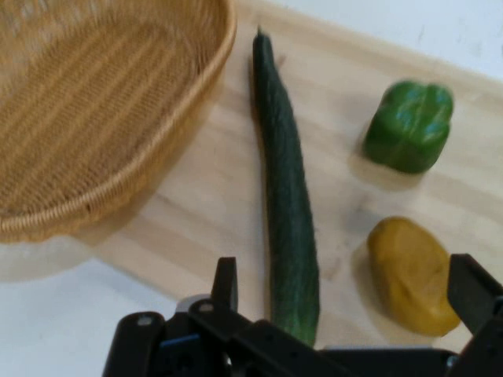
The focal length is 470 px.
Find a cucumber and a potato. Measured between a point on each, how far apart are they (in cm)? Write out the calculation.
Cucumber: at (294, 271), depth ≈ 35.4 cm
Potato: at (409, 262), depth ≈ 34.5 cm
Difference across the image ≈ 8.3 cm
Depth difference = 35.4 − 34.5 = 0.9 cm
Straight-line distance = √(difference across the image² + depth difference²) = √(8.3² + 0.9²) = 8.3 cm
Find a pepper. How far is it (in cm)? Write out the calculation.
Pixel: (407, 133)
Opposite edges: (394, 169), (425, 85)
Size in the image = √((425 − 394)² + (169 − 85)²) = 90 px
Physical size ≈ 7.9 cm
Depth = focal length × physical size ÷ size in the image = 470 × 7.9 ÷ 90 = 41.3 cm
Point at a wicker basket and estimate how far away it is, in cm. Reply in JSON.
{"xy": [104, 78], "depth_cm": 49.5}
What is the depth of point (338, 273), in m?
0.391
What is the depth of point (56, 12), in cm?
52.6
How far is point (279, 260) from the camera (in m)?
0.364
